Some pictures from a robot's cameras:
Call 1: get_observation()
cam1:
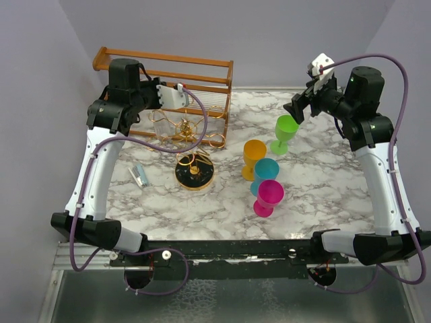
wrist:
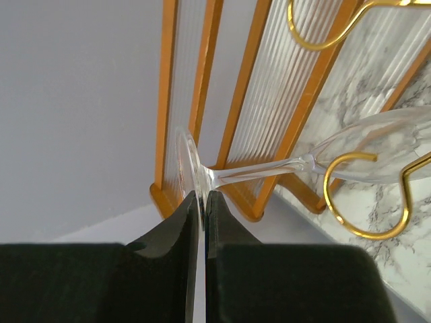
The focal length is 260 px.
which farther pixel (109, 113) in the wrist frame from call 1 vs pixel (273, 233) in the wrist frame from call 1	pixel (273, 233) in the wrist frame from call 1
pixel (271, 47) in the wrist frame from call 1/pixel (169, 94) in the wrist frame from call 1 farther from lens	pixel (271, 47) in the wrist frame from call 1
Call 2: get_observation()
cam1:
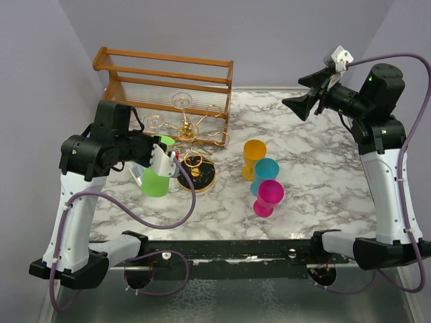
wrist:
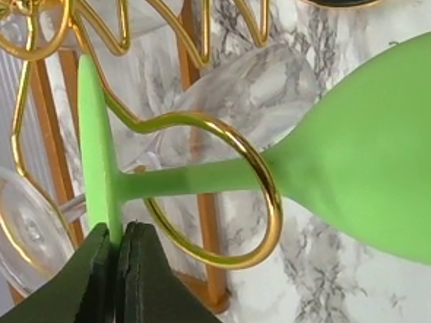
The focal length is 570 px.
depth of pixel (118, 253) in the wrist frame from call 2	12.3 centimeters
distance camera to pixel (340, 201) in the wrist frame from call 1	50.5 centimeters
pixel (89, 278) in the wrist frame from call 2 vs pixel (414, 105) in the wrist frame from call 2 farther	pixel (414, 105) in the wrist frame from call 2
